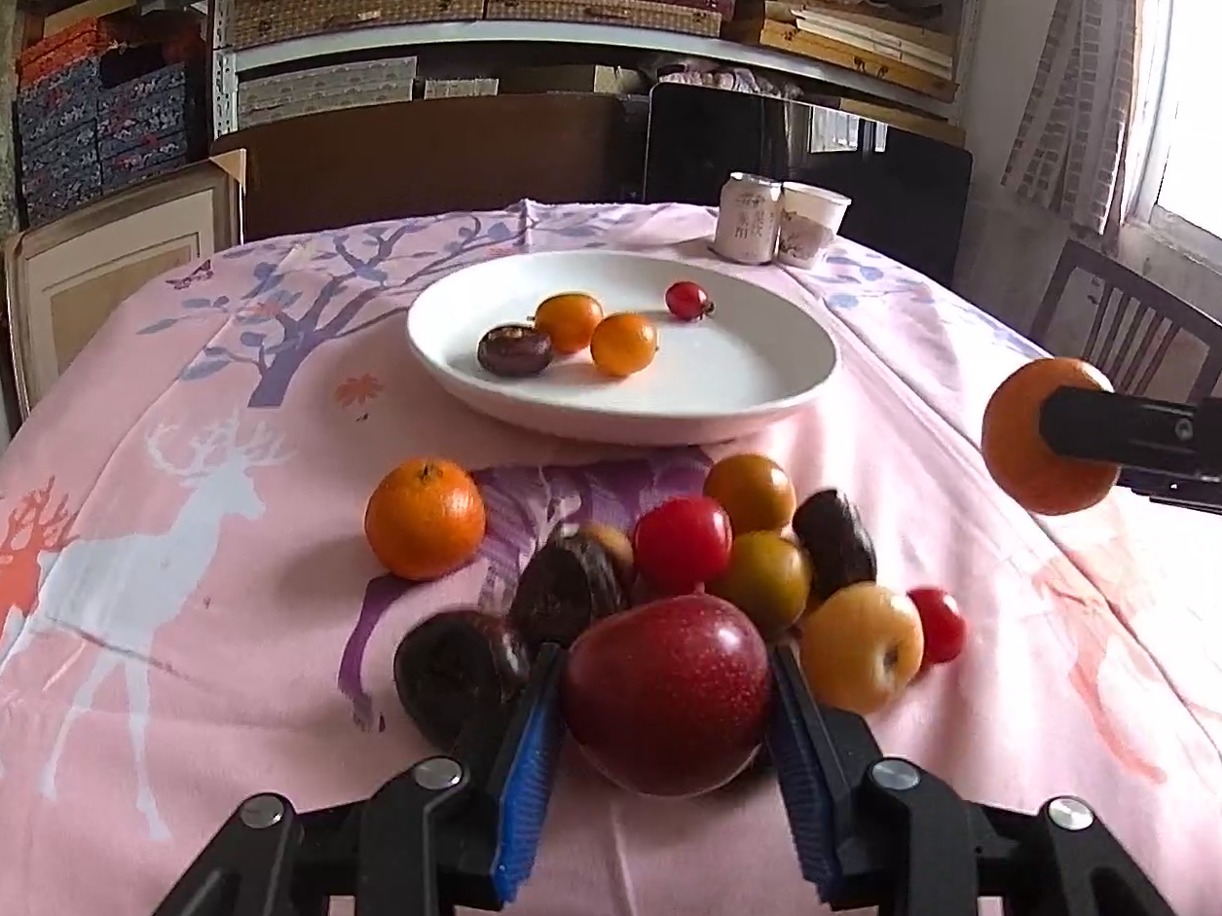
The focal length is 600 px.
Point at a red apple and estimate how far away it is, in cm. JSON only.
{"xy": [667, 693], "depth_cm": 10.1}
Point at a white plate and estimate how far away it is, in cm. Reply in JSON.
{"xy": [742, 360], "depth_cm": 37.5}
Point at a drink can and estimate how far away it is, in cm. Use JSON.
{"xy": [747, 216], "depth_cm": 54.6}
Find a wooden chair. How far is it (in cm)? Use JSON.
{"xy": [1130, 321], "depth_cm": 73.8}
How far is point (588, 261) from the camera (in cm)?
43.0
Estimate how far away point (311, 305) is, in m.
0.399
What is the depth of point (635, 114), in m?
1.104
